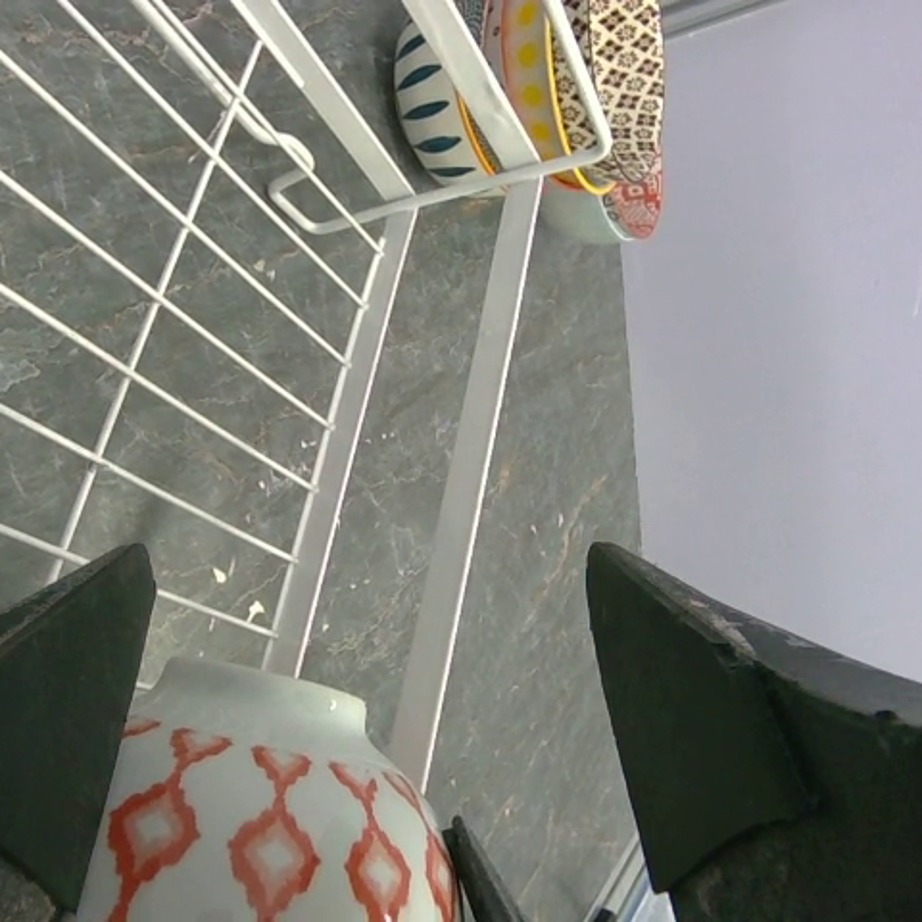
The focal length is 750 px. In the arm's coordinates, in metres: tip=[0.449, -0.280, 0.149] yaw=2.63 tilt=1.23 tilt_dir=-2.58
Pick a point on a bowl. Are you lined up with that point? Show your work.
Bowl: pixel (619, 33)
Spot straight below the gripper: (16, 548)
Offset right in the image ≈ 0.243 m
Offset up in the image ≈ 0.258 m
Image right, in the arm's axes = (cos(yaw), sin(yaw)) = (cos(2.63), sin(2.63)) = (-0.872, 0.490)
Image up, in the arm's axes = (-sin(yaw), cos(yaw)) = (-0.490, -0.872)
Move = offset right · image right + offset up · image up = 0.243 · (-0.872, 0.490) + 0.258 · (-0.490, -0.872) = (-0.338, -0.106) m
Goal = tip + move = (0.449, -0.280) + (-0.338, -0.106) = (0.111, -0.386) m
Length of the move = √((-0.338)² + (-0.106)²) = 0.354 m
Lined up (within 0.02 m)? 0.354 ≥ 0.02, so no
